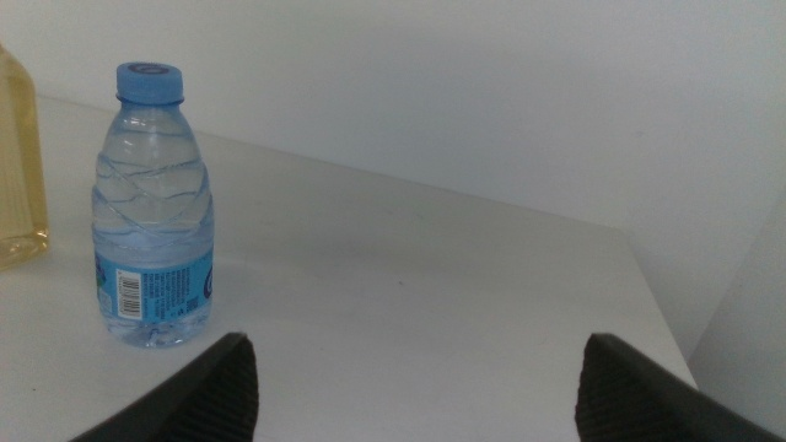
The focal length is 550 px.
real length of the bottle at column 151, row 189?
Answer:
Approx. 16.6 cm.
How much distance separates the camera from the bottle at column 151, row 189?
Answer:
Approx. 30.2 cm.
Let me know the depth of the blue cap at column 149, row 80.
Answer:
Approx. 28.3 cm.
